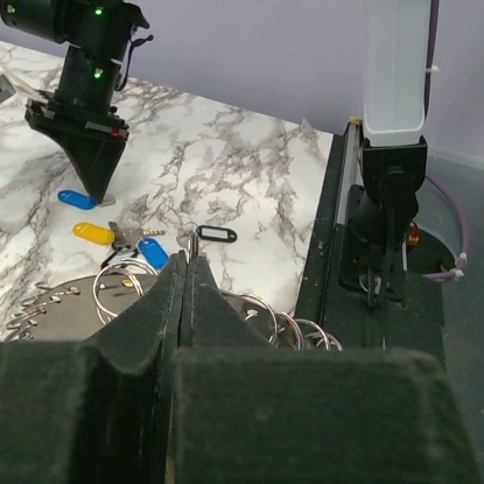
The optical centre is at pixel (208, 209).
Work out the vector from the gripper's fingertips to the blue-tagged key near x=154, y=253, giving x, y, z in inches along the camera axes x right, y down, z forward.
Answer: (-2.0, 1.1, 13.4)
